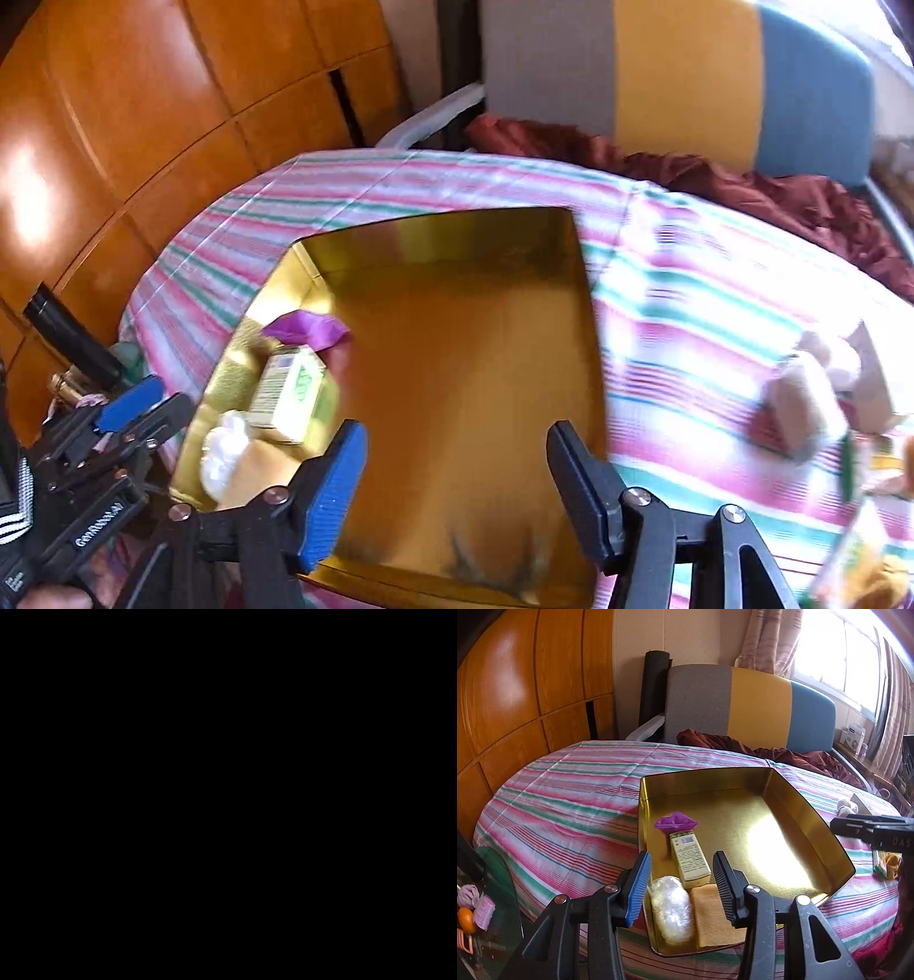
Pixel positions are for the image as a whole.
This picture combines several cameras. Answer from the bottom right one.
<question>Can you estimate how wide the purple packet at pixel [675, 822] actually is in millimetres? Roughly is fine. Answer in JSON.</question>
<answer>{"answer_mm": 29}</answer>
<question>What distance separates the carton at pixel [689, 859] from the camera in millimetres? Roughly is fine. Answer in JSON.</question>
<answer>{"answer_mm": 194}</answer>
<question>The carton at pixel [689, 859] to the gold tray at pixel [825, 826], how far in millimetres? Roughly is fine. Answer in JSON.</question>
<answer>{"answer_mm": 222}</answer>
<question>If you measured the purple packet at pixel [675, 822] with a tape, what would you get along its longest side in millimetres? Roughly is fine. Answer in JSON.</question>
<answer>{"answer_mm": 48}</answer>
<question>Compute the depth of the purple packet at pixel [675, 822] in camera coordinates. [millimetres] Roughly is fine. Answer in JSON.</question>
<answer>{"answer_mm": 234}</answer>
